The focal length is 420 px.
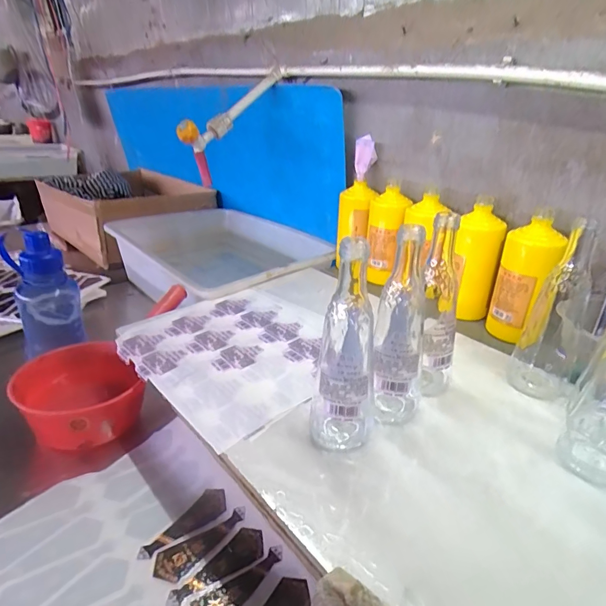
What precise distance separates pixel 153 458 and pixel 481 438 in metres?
0.42

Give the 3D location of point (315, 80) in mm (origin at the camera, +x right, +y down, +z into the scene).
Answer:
(28, -507, 955)

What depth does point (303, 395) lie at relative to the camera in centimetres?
50.4

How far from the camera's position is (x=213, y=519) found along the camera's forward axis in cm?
48.0

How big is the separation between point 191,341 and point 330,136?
74.1 cm

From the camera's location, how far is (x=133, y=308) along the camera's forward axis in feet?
3.24

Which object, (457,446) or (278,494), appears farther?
(457,446)

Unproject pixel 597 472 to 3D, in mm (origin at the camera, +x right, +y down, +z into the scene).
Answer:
(285, 163, 405)

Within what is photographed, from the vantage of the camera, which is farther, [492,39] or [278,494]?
[492,39]

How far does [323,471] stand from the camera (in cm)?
40.9

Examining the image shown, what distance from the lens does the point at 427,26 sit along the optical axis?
2.487 feet

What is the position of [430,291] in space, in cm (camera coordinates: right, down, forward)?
(14.0, -1.3, 46.2)

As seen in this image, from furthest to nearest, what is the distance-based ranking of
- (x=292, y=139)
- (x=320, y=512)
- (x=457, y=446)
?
(x=292, y=139)
(x=457, y=446)
(x=320, y=512)

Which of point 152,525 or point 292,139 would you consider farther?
point 292,139

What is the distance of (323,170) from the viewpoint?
125.0 centimetres

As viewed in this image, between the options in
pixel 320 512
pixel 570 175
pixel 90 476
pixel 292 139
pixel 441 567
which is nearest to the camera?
pixel 441 567

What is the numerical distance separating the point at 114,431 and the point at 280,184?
941 mm

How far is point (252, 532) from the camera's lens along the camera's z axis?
18.39 inches

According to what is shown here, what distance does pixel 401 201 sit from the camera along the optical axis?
2.666 feet

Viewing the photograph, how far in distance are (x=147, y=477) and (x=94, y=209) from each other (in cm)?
83.3

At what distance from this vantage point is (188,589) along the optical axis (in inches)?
16.16

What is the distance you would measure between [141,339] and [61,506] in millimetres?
226

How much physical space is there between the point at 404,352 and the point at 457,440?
0.11m
